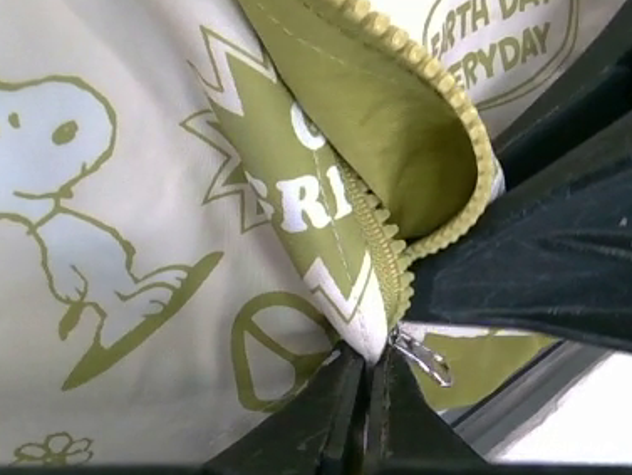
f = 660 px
**Question:** Which is the more distant of the spot at pixel (314, 321) and the spot at pixel (371, 366)?
a: the spot at pixel (371, 366) b: the spot at pixel (314, 321)
**Answer:** b

**Question:** how far away is the spot at pixel (217, 423) from the camera in this shot
a: 21.0 centimeters b: 10.4 centimeters c: 14.8 centimeters
**Answer:** c

**Question:** Work out how far the spot at pixel (327, 257) is from the camera's viewpoint.
a: 24.2 centimeters b: 12.7 centimeters
**Answer:** b

